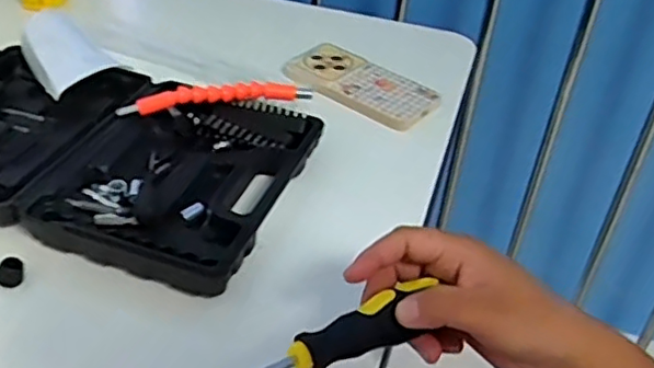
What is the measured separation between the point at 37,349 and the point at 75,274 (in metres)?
0.055

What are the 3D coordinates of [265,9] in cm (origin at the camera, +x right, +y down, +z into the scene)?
(-8.4, -24.0, 91.3)

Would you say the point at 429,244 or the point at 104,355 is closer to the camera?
the point at 429,244

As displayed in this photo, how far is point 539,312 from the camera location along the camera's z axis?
14.58 inches

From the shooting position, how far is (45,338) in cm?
45.1

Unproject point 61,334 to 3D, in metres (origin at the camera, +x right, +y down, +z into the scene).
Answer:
(-0.177, 0.100, 0.454)

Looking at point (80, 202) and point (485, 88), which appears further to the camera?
point (485, 88)

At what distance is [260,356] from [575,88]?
1172 millimetres

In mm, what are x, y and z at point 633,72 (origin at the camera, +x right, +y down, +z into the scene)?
(623, -226, 1375)

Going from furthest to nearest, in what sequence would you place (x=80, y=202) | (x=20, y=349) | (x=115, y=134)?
(x=115, y=134) > (x=80, y=202) > (x=20, y=349)

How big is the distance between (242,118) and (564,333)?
0.325 metres

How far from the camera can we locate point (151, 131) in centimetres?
59.9

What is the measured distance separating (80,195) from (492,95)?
3.330ft

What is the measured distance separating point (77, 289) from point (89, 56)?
276 millimetres

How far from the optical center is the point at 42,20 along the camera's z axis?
65.4cm

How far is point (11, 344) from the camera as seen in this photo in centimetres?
44.6

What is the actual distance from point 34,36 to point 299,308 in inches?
15.25

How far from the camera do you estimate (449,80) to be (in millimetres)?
886

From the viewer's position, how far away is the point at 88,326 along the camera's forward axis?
45.8cm

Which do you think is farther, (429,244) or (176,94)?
(176,94)

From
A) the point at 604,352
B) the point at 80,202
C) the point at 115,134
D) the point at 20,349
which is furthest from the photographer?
the point at 115,134

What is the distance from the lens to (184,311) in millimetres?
464

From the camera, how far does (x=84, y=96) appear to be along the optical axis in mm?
629
